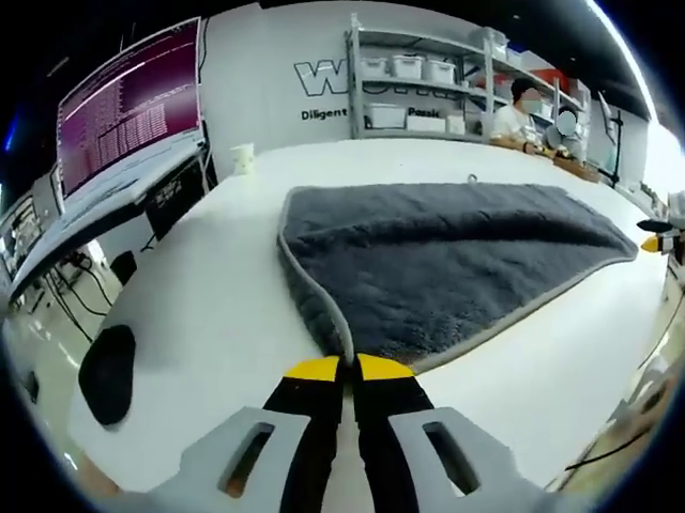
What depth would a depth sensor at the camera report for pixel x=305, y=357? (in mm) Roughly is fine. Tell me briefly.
About 136 mm.
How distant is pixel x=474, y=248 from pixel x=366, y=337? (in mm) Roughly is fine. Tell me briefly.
~144 mm
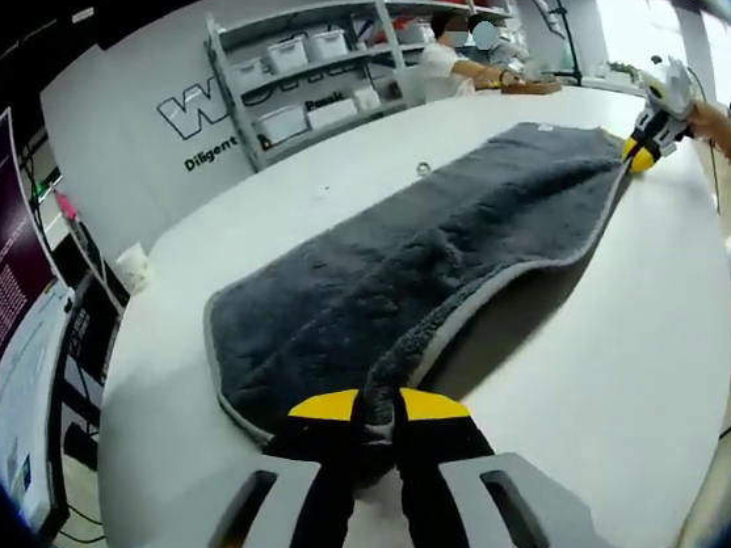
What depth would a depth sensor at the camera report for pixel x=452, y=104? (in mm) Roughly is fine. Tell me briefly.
About 997 mm.
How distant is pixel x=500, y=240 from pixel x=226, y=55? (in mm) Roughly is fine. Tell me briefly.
~2845 mm
